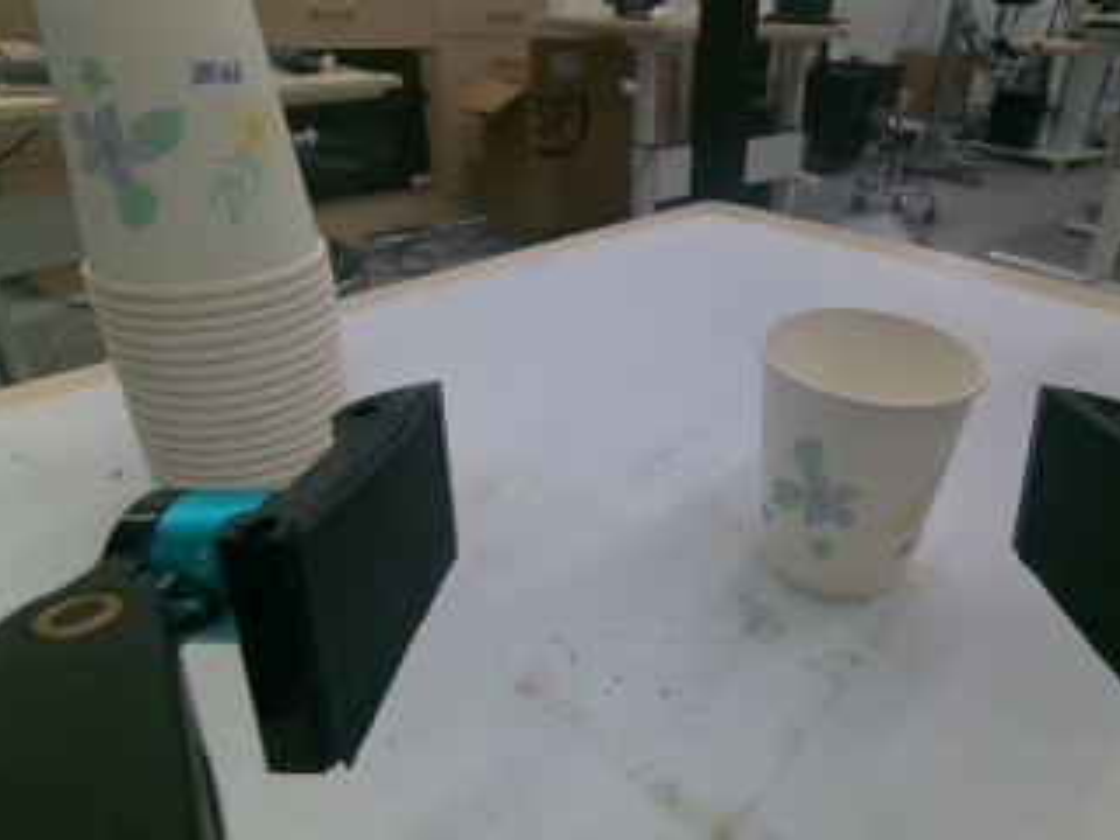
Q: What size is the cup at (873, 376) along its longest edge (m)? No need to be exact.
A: 0.10 m.
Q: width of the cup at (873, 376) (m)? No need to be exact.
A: 0.06 m.
